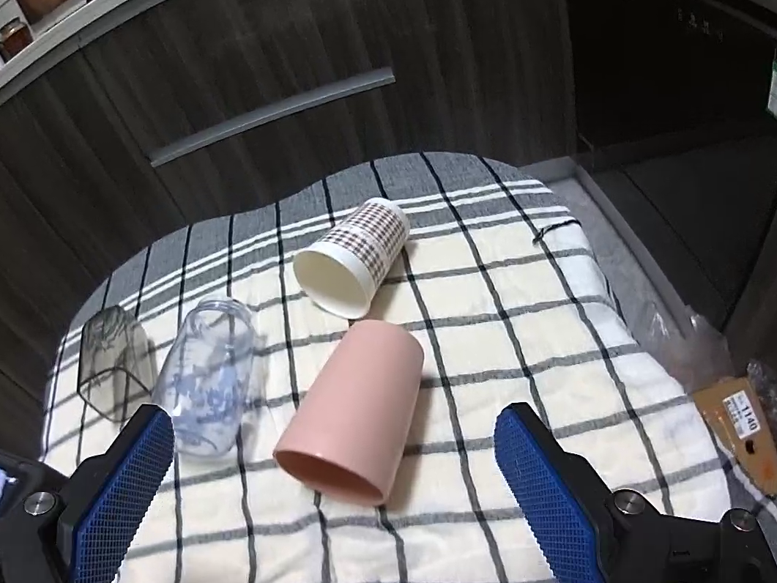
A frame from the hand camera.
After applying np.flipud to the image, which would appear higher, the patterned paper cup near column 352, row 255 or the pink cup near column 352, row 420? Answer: The pink cup
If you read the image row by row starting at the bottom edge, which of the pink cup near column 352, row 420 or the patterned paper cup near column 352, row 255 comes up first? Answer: The pink cup
